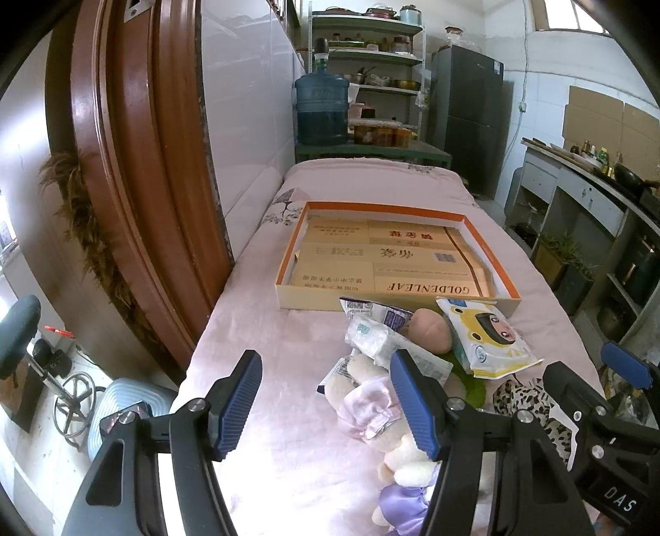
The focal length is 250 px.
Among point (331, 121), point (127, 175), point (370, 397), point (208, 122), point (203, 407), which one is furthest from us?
point (331, 121)

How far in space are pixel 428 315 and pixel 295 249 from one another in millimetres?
204

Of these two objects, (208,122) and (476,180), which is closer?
(208,122)

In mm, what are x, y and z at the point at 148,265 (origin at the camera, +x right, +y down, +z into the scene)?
(-213, -28, 247)

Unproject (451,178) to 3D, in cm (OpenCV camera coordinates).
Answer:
(39.5, -34.9, 68.4)

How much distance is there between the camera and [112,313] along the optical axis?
326mm

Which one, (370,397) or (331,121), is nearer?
(370,397)

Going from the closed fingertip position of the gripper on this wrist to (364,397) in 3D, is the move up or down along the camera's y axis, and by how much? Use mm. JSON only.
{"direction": "down", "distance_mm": 39}

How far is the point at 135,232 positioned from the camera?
0.714 feet

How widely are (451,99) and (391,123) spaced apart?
3.834 ft

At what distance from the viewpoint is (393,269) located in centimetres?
33.0

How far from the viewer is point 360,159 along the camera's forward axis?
0.74 meters

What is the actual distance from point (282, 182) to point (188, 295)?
590 millimetres

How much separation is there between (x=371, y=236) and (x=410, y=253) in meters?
0.07

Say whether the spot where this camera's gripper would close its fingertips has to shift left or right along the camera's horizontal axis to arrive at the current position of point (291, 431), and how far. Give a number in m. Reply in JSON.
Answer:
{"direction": "left", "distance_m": 0.029}

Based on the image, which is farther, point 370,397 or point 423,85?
point 423,85

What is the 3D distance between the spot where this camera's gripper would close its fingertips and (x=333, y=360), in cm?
11.1

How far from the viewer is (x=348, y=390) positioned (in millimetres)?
173

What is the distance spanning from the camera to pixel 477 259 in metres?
0.35

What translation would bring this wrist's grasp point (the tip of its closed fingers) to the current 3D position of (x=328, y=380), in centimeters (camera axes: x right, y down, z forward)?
(0.1, 3.6, 5.5)

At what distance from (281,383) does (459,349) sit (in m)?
0.16

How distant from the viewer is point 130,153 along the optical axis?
0.17 m

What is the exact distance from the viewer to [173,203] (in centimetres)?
21.5

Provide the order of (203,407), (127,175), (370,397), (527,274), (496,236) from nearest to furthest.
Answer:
1. (203,407)
2. (370,397)
3. (127,175)
4. (527,274)
5. (496,236)

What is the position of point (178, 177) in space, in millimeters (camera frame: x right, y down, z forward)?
(-151, -112, 208)

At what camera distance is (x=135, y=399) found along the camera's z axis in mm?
373

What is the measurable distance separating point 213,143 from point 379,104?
2.35m
